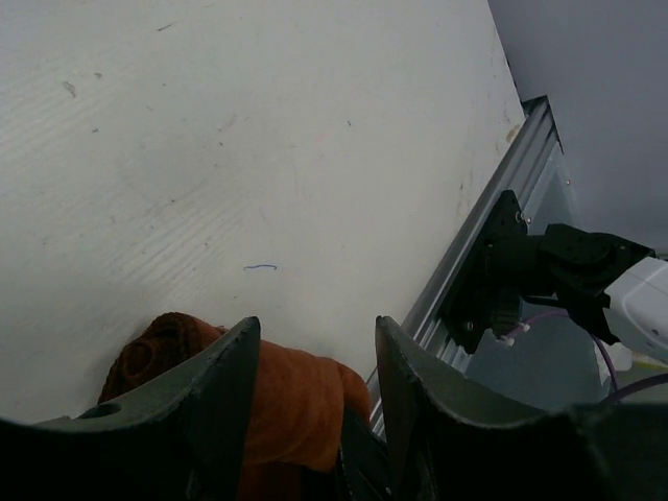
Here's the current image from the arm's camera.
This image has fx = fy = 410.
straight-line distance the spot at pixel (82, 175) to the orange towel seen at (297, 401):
148 millimetres.
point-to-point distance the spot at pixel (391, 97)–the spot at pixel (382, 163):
61 millimetres.
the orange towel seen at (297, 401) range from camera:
195 millimetres.
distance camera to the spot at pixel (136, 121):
208 millimetres.
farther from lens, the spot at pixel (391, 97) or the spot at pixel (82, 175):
The spot at pixel (391, 97).
